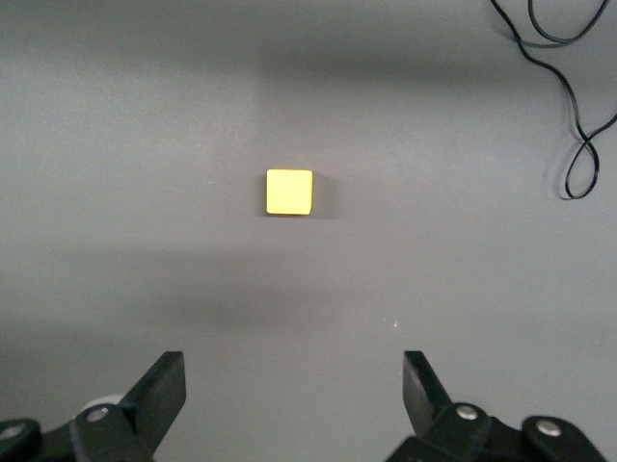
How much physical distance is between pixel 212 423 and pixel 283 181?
0.373 m

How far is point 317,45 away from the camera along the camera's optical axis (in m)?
0.448

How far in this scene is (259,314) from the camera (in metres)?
0.510

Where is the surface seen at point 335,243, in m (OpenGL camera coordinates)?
(0.033, -0.014, -0.489)

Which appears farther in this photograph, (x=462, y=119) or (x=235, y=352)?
(x=235, y=352)

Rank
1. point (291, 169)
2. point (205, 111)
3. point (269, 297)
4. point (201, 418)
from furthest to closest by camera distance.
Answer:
1. point (201, 418)
2. point (269, 297)
3. point (205, 111)
4. point (291, 169)

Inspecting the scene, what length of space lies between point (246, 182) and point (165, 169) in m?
0.106

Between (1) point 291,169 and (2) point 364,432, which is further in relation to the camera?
(2) point 364,432

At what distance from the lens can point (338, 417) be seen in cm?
53.4

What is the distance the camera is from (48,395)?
0.542 m

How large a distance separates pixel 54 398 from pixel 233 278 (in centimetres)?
33.1

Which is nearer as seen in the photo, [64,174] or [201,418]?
[64,174]

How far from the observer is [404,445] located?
0.085 m

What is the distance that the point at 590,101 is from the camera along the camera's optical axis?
0.450m

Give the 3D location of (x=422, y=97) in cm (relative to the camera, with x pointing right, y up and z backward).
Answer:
(13.7, 16.5, -45.4)

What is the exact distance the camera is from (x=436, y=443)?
0.089 m

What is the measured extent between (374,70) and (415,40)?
0.192 feet

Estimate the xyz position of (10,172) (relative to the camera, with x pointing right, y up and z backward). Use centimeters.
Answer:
(-39.7, 7.9, -48.8)

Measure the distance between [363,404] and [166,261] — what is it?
341 mm

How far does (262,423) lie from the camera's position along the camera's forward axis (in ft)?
1.771

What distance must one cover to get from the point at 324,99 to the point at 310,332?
12.07 inches

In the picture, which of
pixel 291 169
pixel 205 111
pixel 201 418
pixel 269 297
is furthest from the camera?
pixel 201 418

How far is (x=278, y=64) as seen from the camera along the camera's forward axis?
1.487ft
